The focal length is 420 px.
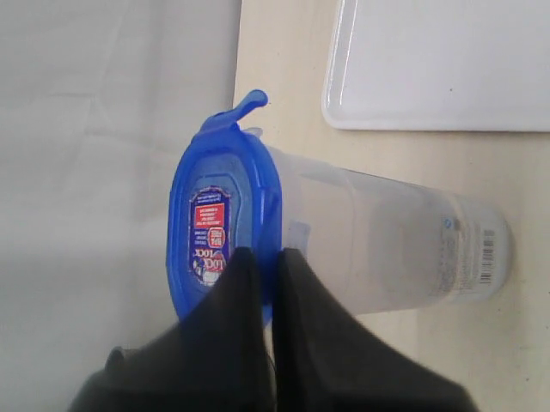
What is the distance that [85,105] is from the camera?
19.15 inches

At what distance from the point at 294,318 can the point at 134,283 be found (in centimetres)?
45.6

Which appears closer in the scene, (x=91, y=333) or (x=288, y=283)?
(x=288, y=283)

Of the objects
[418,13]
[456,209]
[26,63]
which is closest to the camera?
[456,209]

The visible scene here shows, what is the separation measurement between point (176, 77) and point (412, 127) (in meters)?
0.335

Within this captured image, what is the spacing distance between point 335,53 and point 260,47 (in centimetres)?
15.9

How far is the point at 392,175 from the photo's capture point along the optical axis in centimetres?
32.6

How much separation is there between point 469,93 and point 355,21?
0.146 m

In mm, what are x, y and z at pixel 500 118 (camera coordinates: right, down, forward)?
(138, -42, 259)

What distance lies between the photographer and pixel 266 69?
1.670 ft

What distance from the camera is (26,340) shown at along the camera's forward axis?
0.444 meters

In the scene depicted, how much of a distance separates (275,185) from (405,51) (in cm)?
24.1

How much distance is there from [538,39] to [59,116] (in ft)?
1.480

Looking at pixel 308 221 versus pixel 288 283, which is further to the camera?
pixel 308 221

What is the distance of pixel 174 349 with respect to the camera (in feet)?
0.230

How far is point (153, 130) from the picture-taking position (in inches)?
20.54

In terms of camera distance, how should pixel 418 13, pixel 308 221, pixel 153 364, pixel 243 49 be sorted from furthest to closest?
pixel 243 49
pixel 418 13
pixel 308 221
pixel 153 364

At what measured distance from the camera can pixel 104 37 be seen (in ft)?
1.643

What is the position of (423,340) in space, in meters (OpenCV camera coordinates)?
(0.101, 0.104, 0.288)

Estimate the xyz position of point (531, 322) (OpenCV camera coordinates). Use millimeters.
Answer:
(140, 74, 233)

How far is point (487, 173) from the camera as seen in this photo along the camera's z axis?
263 mm

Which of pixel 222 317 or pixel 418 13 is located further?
pixel 418 13

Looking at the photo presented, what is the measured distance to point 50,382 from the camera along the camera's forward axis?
454mm
